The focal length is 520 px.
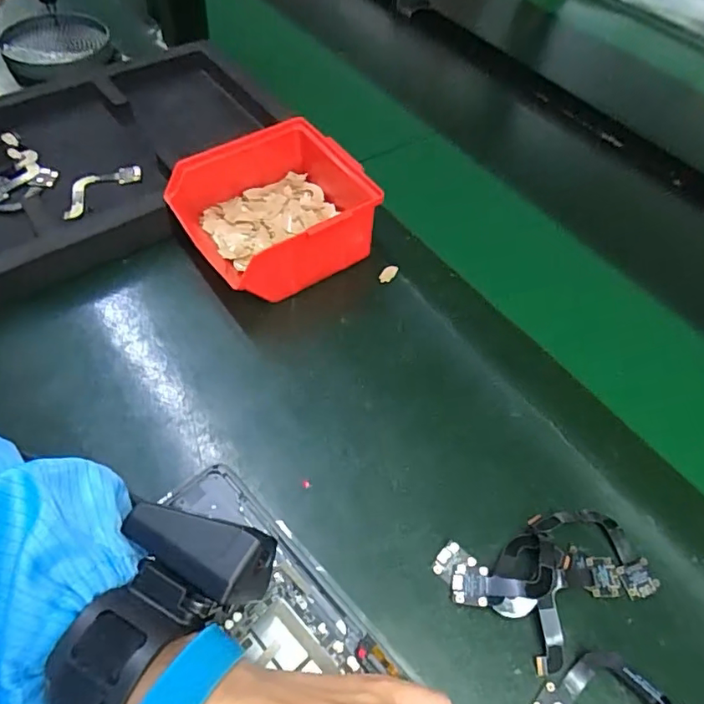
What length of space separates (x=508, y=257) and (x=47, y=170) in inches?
17.09

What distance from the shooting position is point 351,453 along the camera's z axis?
347 millimetres

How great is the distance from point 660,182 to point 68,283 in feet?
1.93

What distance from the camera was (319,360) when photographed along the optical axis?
38.7cm

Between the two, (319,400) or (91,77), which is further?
(91,77)

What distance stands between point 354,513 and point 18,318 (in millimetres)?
284

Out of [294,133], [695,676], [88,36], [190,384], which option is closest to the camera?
[695,676]

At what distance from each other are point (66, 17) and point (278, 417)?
597 mm

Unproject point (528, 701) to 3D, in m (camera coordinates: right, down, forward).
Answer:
(0.093, 0.183, 0.276)

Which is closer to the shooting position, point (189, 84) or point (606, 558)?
point (606, 558)

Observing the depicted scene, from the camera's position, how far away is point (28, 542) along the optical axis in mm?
206

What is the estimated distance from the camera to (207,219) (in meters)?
0.44

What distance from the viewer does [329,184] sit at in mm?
474

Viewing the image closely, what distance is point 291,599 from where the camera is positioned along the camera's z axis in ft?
0.90

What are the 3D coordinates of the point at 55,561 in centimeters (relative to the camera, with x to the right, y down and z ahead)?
(-12.0, 8.5, 21.2)

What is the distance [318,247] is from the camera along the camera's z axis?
0.39 metres

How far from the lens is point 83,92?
0.52 m

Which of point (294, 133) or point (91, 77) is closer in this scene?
point (294, 133)

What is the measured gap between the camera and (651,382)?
402 millimetres

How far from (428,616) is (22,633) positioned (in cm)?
19.8

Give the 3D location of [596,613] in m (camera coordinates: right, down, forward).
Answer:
(0.140, 0.149, 0.300)

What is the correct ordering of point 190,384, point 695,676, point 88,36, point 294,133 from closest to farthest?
point 695,676 → point 190,384 → point 294,133 → point 88,36

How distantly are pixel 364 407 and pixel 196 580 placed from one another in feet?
0.56
